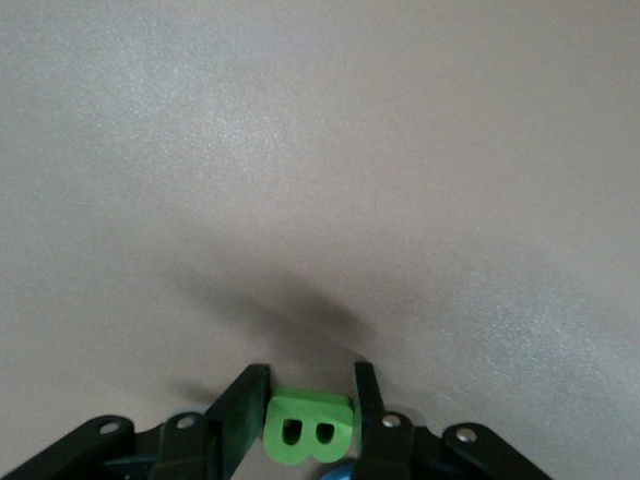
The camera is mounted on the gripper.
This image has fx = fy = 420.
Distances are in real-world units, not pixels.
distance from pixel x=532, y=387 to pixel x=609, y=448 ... 0.040 metres
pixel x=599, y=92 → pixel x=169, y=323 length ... 0.173 metres
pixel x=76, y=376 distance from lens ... 0.153 metres
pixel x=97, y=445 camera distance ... 0.102 metres
